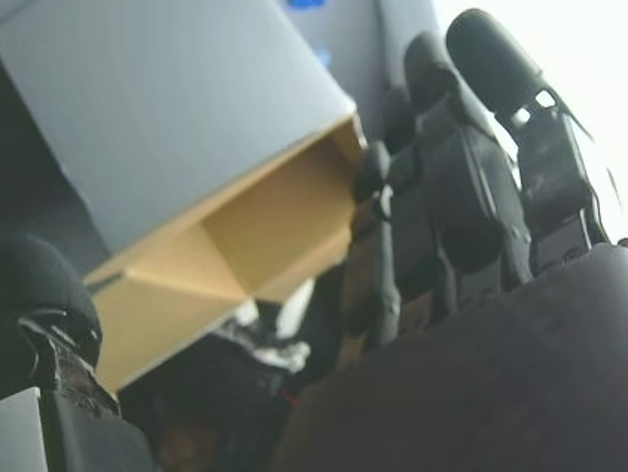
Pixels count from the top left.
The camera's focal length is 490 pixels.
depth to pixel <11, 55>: 30 cm
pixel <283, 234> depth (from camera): 44 cm
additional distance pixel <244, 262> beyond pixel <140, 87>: 16 cm
